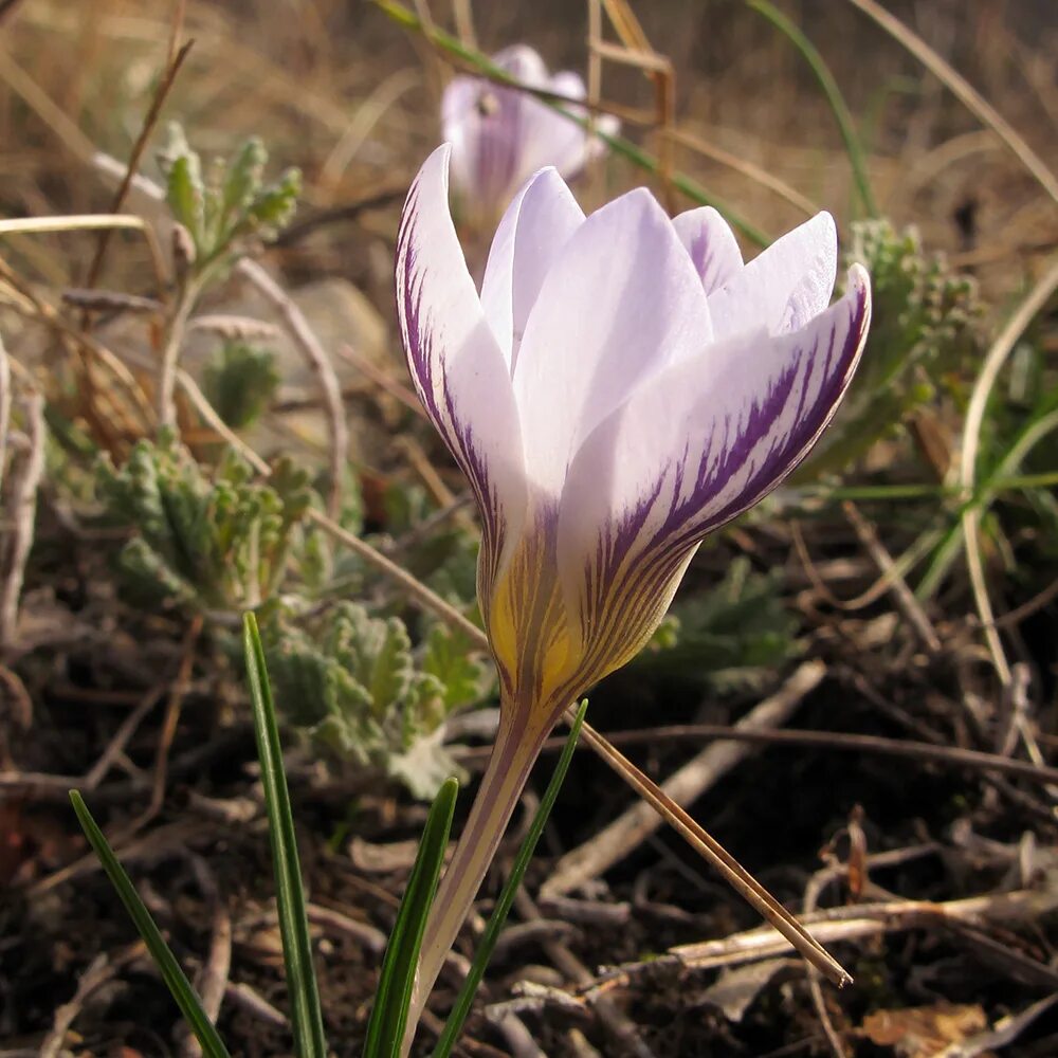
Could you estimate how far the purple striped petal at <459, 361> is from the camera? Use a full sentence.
Relative to the camera, the purple striped petal at <459, 361> sits at a depth of 127 mm.
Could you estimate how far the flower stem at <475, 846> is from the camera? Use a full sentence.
Relative to the camera, the flower stem at <475, 846> sits at a depth of 138 mm.
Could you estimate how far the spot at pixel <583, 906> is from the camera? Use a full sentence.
Relative to the camera, the spot at pixel <583, 906> sits at a depth of 189 mm.
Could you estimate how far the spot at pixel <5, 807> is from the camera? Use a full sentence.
Relative to the camera, the spot at pixel <5, 807> sits at a depth of 199 mm.
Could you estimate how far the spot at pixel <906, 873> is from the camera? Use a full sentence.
Relative to the camera, the spot at pixel <906, 873> sits at a depth of 205 mm.
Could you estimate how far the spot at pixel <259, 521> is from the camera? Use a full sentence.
Relative to the camera, the spot at pixel <259, 521> sits at a depth of 188 mm.
